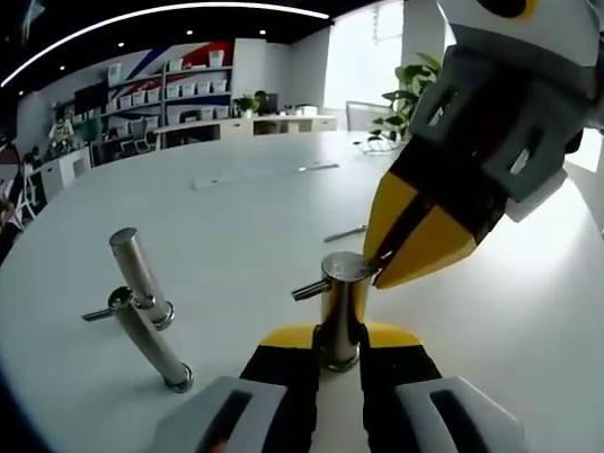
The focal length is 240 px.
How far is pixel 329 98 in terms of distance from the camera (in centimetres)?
394.1

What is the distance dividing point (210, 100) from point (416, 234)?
17.551ft

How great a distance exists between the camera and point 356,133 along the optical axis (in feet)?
3.645

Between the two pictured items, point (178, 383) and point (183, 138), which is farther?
point (183, 138)

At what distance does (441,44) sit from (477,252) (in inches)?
111.81

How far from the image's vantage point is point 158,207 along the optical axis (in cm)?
30.0

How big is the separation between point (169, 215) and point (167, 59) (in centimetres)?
569.8

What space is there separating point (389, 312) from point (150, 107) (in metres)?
5.434

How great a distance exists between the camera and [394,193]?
0.325ft

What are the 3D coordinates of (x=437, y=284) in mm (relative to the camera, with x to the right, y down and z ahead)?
(107, 48, 165)

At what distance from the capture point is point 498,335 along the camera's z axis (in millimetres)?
110

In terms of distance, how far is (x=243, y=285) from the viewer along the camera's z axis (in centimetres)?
17.3

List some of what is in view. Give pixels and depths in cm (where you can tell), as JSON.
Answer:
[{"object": "loose cotter pin", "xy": [344, 234], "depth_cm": 23.5}, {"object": "thin cotter pin", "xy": [309, 290]}, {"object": "upright metal pin", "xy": [342, 302], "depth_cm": 9.1}]

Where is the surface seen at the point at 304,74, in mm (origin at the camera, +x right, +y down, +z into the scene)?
(-38, -3244, 4416)

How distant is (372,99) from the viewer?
3.082 meters

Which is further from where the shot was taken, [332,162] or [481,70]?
[332,162]

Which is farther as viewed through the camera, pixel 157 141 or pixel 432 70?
pixel 157 141

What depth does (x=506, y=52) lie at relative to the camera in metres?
0.052
